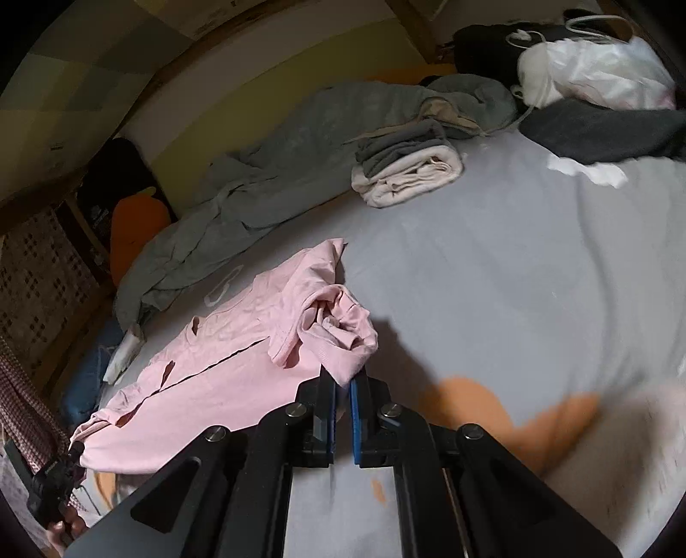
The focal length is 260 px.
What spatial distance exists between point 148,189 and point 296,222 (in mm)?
951

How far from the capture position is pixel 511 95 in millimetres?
383

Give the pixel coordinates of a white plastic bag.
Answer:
(600, 73)

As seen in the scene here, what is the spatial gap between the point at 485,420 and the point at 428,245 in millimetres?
183

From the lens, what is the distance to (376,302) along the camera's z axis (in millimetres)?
240

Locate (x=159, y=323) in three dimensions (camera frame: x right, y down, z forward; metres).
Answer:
(-0.529, 0.100, 0.626)

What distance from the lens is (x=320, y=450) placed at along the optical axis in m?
0.067

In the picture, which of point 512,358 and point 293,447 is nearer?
point 293,447

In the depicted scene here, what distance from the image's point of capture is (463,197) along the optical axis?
286 millimetres

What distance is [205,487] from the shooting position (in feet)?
0.146

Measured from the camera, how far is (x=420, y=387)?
157 millimetres

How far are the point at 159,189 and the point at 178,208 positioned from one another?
15.0 centimetres

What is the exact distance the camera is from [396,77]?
91.7 cm

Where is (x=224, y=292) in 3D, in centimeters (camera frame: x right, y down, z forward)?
(-24.2, 0.7, 50.4)

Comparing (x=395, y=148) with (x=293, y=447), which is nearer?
(x=293, y=447)

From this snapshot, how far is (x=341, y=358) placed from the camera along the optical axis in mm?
112

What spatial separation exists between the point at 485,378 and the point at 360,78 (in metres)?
1.267

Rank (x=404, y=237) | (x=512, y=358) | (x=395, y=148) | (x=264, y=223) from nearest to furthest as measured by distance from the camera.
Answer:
(x=512, y=358), (x=404, y=237), (x=395, y=148), (x=264, y=223)
